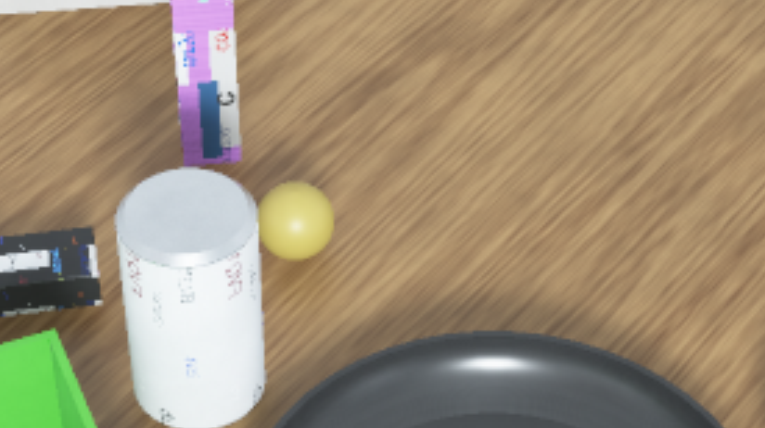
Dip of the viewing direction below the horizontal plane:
44°
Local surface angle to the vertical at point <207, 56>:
0°
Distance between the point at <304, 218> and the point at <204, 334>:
13.0 centimetres
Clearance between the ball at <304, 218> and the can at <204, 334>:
5.5 centimetres
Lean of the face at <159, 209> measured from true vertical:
90°
